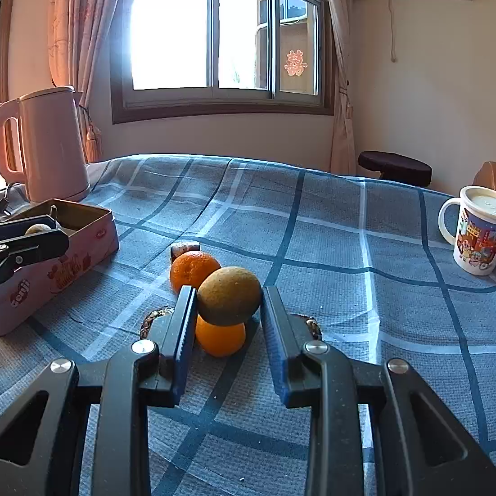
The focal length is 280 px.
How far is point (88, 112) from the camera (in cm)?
103.7
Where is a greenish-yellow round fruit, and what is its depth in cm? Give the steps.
Location: (229, 295)
Edge pixels: (197, 296), (261, 296)
Apparent size = 261 - 197 = 64 px
Actual size ≈ 2.7 cm
Depth = focal length · actual size / apparent size = 280 · 2.7 / 64 = 11.8 cm
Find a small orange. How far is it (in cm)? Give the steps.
Location: (191, 268)
Edge pixels: (172, 288), (208, 253)
Apparent size = √((208 - 172)² + (288 - 253)²) = 50 px
Actual size ≈ 4.4 cm
Depth = focal length · actual size / apparent size = 280 · 4.4 / 50 = 24.6 cm
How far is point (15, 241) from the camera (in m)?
0.131
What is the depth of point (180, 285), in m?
0.234
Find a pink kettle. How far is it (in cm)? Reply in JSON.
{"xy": [47, 118], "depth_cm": 40.4}
